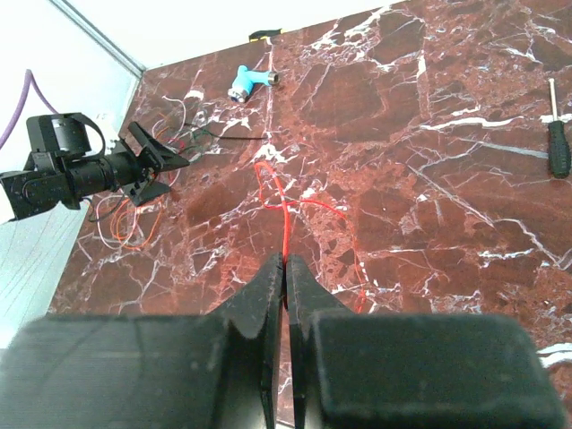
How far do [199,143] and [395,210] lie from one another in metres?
0.436

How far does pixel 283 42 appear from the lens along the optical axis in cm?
72.5

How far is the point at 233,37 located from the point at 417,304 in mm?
706

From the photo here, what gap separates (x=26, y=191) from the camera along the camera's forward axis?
0.450m

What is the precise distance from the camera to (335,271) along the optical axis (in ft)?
1.588

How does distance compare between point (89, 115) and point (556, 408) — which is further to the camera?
point (89, 115)

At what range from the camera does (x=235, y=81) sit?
0.695 metres

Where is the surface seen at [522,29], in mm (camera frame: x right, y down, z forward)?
(334, -262, 492)

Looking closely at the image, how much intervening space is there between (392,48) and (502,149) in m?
0.262

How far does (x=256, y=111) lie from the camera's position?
68.3cm

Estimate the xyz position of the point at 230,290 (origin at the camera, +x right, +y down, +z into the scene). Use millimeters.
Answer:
(-87, 120, 552)

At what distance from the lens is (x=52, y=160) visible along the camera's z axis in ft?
1.597

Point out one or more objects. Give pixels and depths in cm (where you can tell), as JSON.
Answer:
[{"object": "single red wire", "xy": [286, 215]}, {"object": "black-handled screwdriver", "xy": [558, 149], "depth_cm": 39.9}]

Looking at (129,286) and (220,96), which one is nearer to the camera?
(129,286)

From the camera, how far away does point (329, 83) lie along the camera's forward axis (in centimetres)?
62.3

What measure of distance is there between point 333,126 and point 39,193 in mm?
439

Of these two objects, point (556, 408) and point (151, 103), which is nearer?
point (556, 408)

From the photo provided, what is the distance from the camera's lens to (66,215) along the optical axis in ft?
2.748
